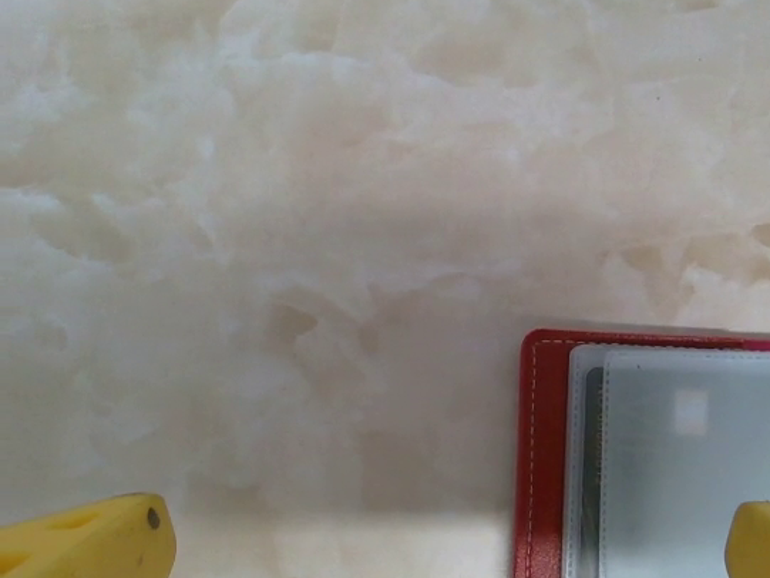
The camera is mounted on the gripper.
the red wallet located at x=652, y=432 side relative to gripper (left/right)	right
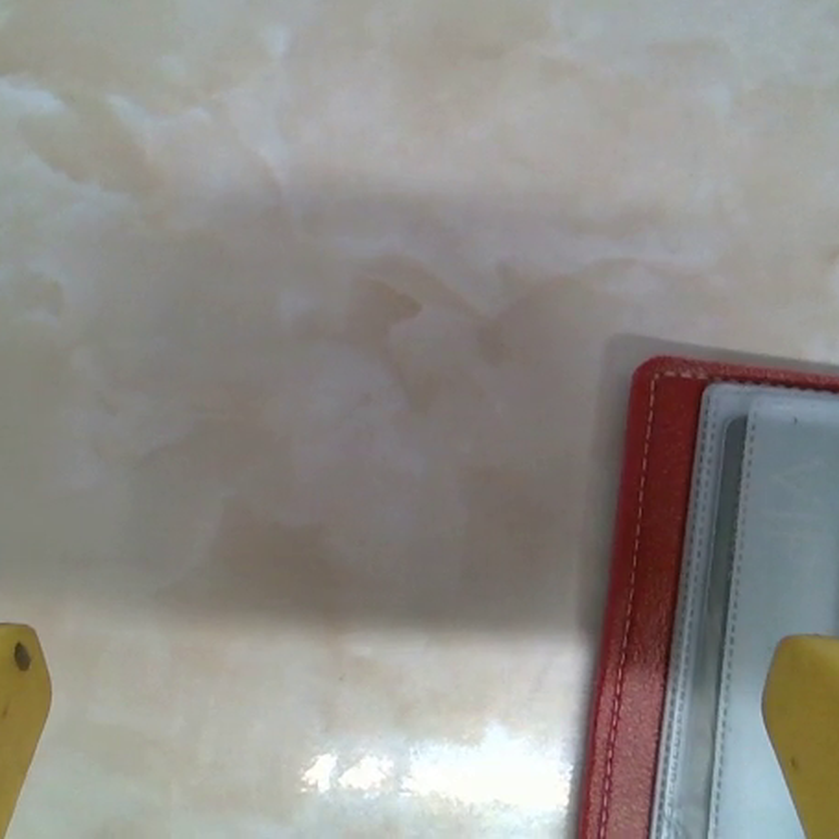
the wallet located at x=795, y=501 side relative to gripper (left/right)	right
